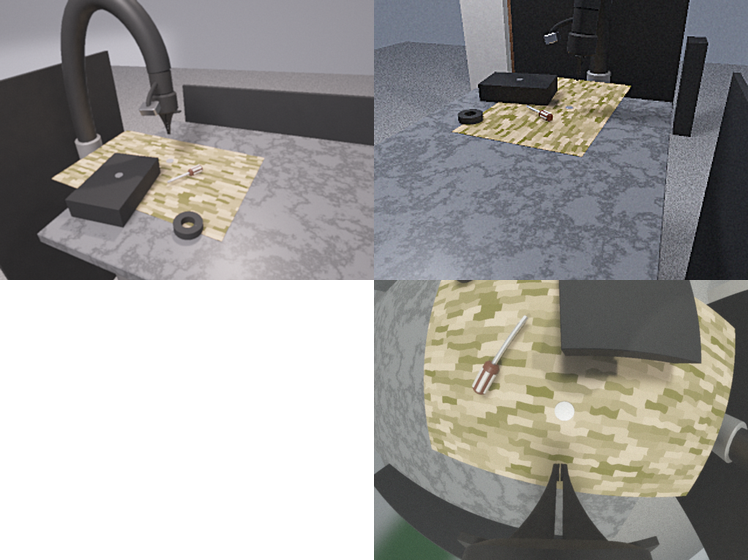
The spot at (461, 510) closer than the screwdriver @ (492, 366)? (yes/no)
no
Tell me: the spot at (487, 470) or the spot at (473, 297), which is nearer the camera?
the spot at (473, 297)
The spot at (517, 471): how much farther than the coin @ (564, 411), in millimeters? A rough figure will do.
40 mm
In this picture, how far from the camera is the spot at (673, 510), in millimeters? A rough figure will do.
1291 mm
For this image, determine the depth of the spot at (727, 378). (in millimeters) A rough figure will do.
142 mm
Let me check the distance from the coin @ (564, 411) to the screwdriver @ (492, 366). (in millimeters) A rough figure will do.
103 mm
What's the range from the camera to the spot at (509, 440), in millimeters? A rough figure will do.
212 mm
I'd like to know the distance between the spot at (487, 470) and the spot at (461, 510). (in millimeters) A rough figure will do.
406 mm
